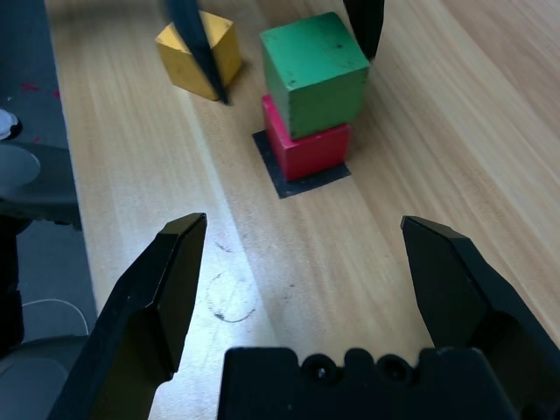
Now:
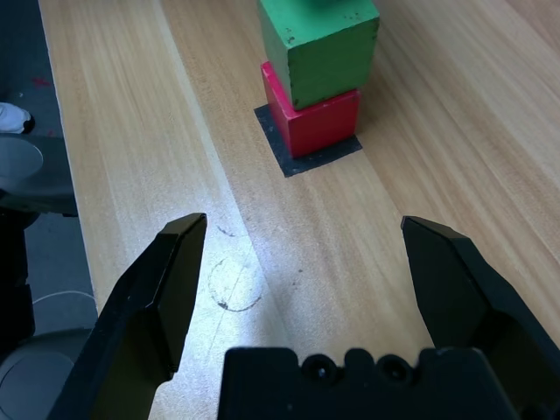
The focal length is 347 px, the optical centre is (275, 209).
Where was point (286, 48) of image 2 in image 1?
[288, 90]
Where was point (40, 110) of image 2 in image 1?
[28, 115]
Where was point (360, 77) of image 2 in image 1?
[350, 113]
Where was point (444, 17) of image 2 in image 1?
[425, 59]
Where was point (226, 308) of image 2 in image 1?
[222, 319]
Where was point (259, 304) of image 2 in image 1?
[253, 316]
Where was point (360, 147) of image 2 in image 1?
[349, 173]
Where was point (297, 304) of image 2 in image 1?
[288, 317]
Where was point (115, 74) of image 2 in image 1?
[122, 95]
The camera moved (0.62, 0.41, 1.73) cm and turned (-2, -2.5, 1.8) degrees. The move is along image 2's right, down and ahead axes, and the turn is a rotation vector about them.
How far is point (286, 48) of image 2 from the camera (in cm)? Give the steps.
Same point in image 1: (288, 90)
Lens distortion: small
Corrected for the turn = (288, 90) rotated by (2, 2.5, -1.8) degrees = (299, 75)
Disparity in y = 75 − 48 = 27 px
Pixels from centre = 75 − 209 = -134 px
Depth = (focal length × move down − pixels from centre × move ahead) / disparity = (347 × 0.41 − (-134) × 1.73) / 27 = (142.27 − (-231.82)) / 27 = 374.09 / 27 = 13.9 cm
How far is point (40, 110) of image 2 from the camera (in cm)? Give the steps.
Same point in image 1: (28, 115)
Lens distortion: small
Corrected for the turn = (28, 115) rotated by (2, 2.5, -1.8) degrees = (45, 112)
Disparity in x = 45 − 40 = 5 px, too small to triangulate
Estimated depth ≈ 124.0 cm
